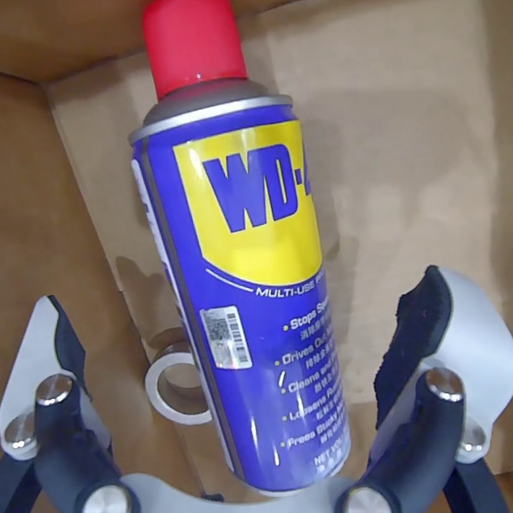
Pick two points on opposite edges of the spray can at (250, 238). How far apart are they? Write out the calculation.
Actual size ≈ 5.9 cm
Endpoints: (159, 255), (318, 227)
Apparent size = √((318 - 159)² + (255 - 227)²) = 161 px
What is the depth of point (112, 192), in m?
0.173
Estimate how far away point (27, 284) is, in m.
0.132
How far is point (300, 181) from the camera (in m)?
0.121
